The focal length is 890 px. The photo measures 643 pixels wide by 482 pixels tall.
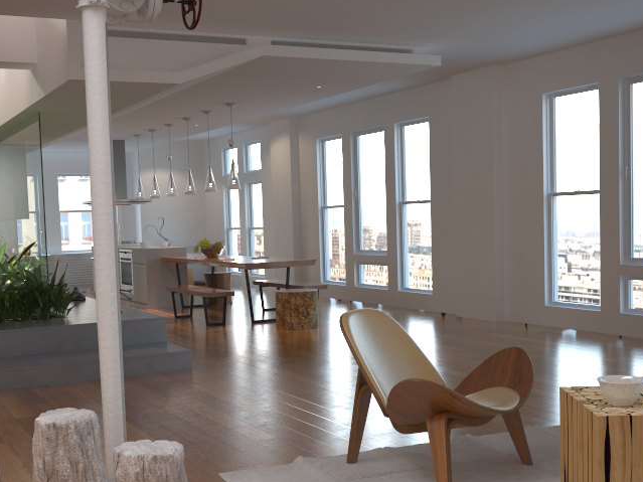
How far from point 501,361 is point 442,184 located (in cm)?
655

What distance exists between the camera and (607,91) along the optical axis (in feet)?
27.4

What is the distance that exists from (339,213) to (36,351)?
21.2ft

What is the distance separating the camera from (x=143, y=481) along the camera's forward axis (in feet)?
10.4

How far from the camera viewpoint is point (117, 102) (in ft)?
26.3

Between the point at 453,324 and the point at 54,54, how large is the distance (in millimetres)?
4859

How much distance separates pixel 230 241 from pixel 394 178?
5.65 metres

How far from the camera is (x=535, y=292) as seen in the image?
9243mm

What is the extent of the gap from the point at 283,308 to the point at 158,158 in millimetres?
8096

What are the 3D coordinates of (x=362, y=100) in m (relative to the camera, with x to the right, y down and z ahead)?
(0.54, -1.86, 11.93)

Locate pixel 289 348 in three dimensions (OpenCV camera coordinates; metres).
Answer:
(-0.29, 0.98, 8.04)

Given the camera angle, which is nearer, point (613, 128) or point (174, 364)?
point (174, 364)

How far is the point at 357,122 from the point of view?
40.0 feet

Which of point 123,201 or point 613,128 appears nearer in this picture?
point 613,128

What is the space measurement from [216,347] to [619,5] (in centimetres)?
444

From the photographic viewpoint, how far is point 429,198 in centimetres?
1101

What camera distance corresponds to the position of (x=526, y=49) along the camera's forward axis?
8.71 m

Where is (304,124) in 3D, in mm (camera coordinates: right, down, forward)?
(-261, -1751, 13526)

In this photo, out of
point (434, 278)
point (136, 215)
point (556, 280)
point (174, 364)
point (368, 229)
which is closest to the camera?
point (174, 364)

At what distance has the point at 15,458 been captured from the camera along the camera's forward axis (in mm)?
4435

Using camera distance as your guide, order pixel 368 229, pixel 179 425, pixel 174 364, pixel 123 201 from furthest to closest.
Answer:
pixel 123 201, pixel 368 229, pixel 174 364, pixel 179 425

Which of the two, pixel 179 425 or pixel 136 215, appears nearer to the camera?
pixel 179 425

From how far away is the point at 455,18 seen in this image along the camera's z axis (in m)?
7.20
